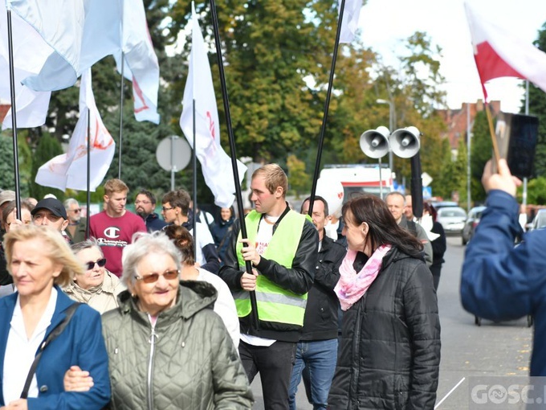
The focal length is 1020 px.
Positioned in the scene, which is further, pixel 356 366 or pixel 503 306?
pixel 356 366

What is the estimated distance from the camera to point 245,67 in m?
36.8

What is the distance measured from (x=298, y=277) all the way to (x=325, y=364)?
1.17 meters

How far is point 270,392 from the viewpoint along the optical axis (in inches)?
253

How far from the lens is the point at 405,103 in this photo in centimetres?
5453

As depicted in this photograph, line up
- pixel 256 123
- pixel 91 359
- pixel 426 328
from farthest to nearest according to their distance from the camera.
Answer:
pixel 256 123
pixel 426 328
pixel 91 359

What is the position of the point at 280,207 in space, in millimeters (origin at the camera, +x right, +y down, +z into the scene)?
(49, 18, 6544)

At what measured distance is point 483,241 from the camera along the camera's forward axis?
128 inches

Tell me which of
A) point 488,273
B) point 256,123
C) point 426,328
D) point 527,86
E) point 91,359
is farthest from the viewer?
point 527,86

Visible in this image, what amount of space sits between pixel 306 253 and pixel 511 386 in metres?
1.68

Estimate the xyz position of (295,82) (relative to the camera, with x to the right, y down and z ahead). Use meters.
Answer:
(0.83, -4.46, 37.01)

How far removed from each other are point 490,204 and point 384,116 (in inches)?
2054

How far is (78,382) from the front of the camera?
388 centimetres

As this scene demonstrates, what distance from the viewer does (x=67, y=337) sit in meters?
3.93

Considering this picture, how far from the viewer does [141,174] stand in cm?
4514

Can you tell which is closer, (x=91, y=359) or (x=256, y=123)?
(x=91, y=359)

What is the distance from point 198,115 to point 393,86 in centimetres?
4491

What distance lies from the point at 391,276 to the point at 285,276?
1.38 m

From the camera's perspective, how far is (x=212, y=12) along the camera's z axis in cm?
694

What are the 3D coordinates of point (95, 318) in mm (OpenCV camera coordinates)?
(-700, 449, 4014)

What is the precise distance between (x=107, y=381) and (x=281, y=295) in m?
2.56

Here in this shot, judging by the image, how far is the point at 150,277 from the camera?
413cm
